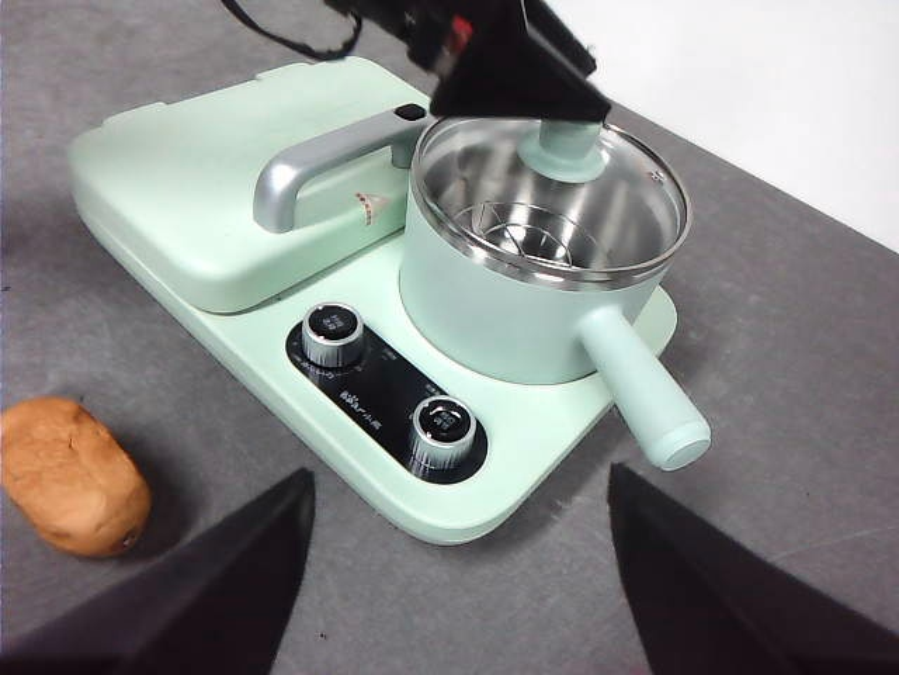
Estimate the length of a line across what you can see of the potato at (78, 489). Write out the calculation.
Actual size ≈ 9.1 cm
Edges: (14, 407), (125, 548)
Size in pixels = √((125 − 14)² + (548 − 407)²) = 179 px
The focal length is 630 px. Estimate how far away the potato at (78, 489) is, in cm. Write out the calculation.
Depth = focal length × actual size / size in pixels = 630 × 9.1 / 179 = 32.0 cm
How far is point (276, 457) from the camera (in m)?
0.37
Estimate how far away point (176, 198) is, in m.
0.37
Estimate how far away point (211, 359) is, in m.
0.41
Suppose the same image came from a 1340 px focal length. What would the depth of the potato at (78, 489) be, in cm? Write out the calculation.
Depth = focal length × actual size / size in pixels = 1340 × 9.1 / 179 = 68.1 cm
